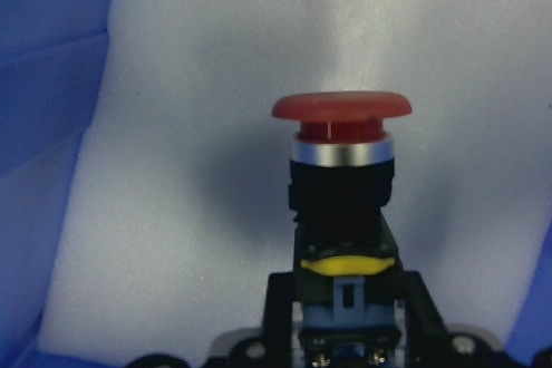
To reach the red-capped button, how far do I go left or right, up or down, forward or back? It needs 1 cm to the left, 6 cm up and 2 cm back.
